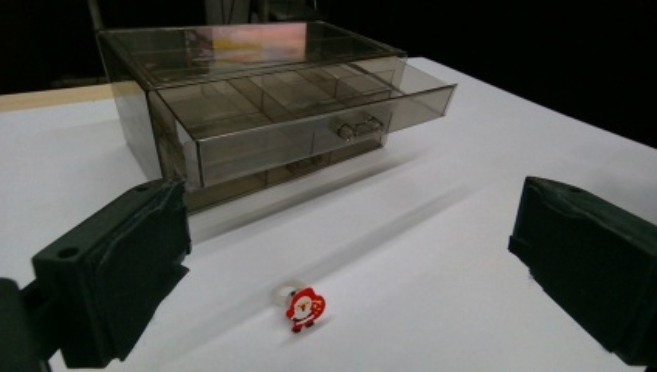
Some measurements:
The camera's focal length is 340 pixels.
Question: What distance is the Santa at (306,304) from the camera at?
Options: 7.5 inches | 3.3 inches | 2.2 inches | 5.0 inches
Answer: 7.5 inches

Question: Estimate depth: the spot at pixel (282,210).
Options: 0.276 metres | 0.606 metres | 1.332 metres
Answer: 0.276 metres

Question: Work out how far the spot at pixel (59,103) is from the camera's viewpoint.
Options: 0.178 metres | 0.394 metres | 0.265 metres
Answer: 0.394 metres

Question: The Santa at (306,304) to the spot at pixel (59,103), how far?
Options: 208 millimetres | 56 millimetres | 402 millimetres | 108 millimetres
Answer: 402 millimetres

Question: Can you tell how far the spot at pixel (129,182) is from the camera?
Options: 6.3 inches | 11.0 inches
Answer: 11.0 inches

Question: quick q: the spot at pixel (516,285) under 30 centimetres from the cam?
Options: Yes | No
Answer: Yes

